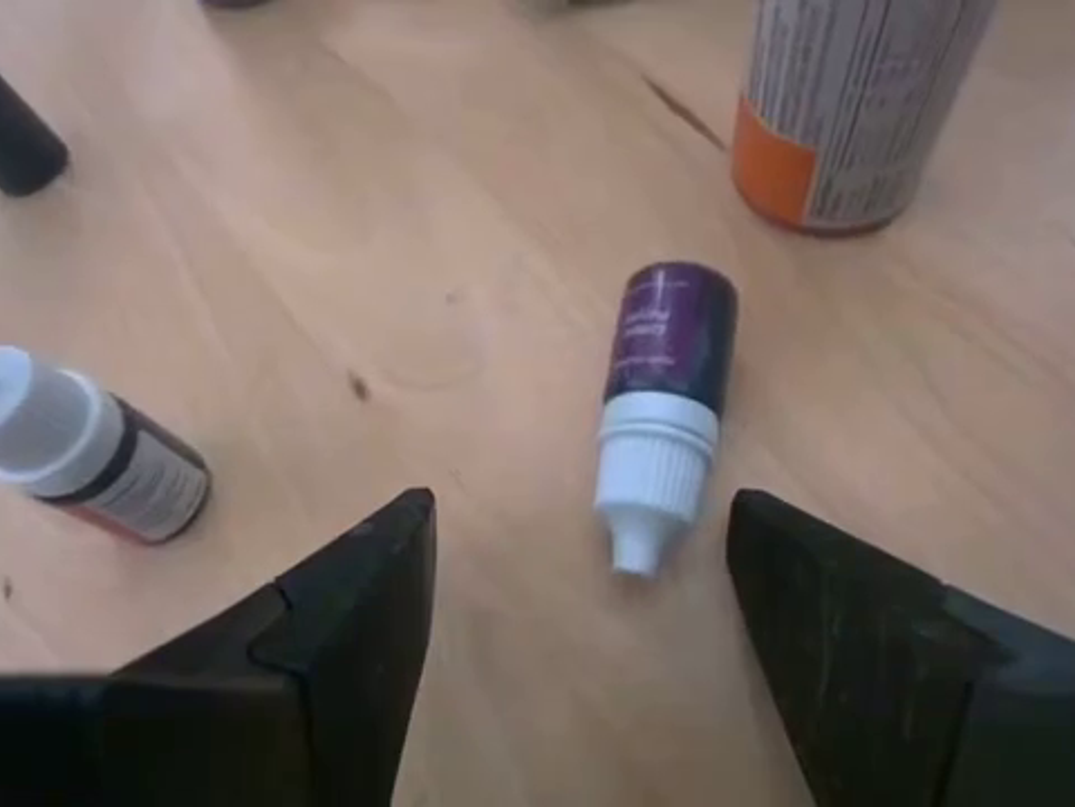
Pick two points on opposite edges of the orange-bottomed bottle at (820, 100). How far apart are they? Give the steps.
True span ≈ 3.2 cm
Opposite edges: (744, 86), (944, 125)
Span in the image = sqrt((944 - 744)^2 + (125 - 86)^2) = 204 px
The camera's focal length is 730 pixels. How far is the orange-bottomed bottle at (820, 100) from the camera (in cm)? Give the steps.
Distance from the camera = focal length * true span / span in the image = 730 * 3.2 / 204 = 11.5 cm
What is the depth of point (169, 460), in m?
0.120
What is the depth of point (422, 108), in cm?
16.5
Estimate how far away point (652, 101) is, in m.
0.155
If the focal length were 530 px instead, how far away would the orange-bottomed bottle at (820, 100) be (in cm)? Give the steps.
Distance from the camera = focal length * true span / span in the image = 530 * 3.2 / 204 = 8.3 cm
